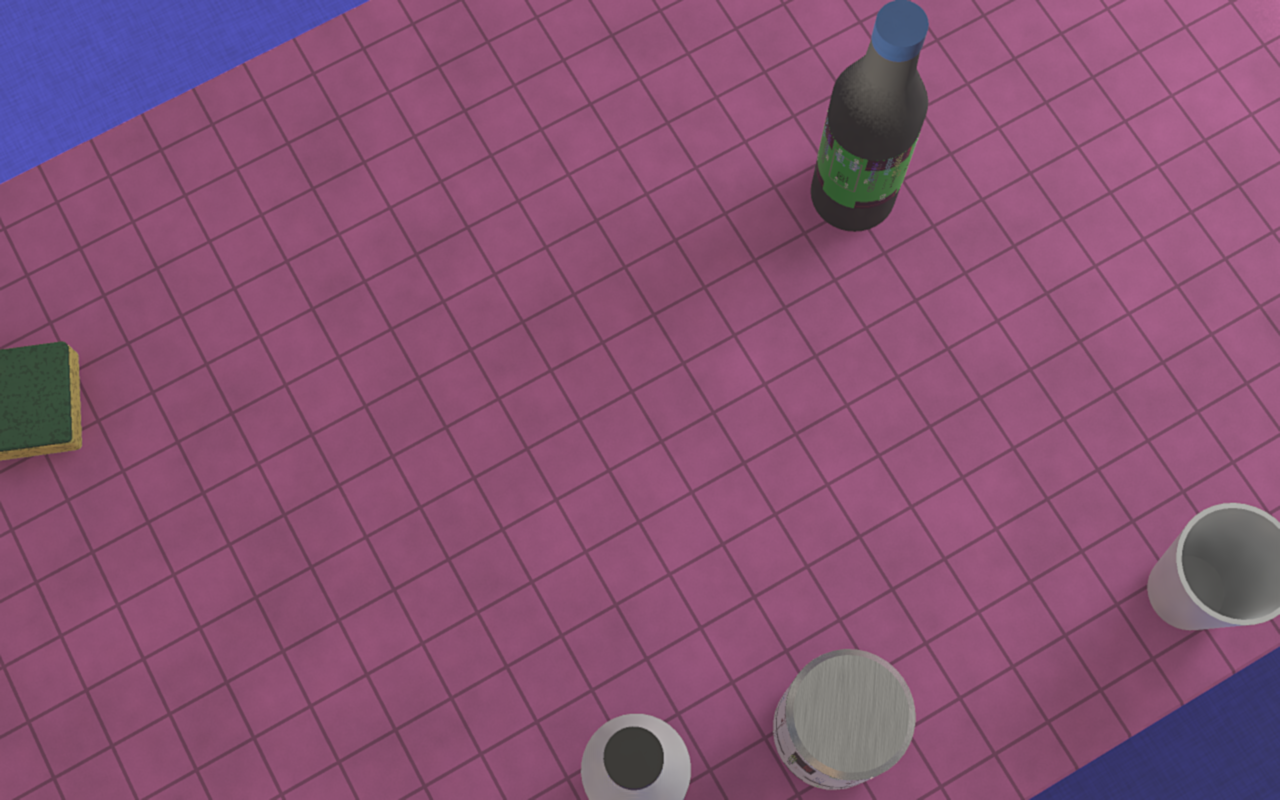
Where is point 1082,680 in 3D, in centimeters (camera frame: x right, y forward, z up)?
(28.3, 101.8, -17.9)

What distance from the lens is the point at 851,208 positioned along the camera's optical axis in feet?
3.513

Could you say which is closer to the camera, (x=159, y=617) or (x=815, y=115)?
(x=159, y=617)

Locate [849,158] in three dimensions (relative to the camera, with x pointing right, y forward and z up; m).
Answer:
(0.132, 1.005, 0.153)

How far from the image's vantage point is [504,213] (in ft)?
3.654

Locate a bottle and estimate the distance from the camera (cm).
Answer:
[636,761], 78.0 cm

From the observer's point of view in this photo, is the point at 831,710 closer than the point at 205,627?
Yes

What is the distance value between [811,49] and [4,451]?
622 millimetres

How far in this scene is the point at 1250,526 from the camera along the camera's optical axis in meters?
0.968

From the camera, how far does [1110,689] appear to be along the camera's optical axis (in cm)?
101.6

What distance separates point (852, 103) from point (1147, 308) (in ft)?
0.915

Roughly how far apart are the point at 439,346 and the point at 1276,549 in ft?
1.808

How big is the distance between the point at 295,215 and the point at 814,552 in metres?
0.429

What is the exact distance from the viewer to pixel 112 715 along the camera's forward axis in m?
1.017

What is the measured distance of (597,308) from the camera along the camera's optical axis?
43.03 inches

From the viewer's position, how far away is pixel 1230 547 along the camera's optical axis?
39.45 inches

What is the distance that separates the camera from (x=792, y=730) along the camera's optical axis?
0.904 meters

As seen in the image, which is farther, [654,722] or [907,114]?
[907,114]
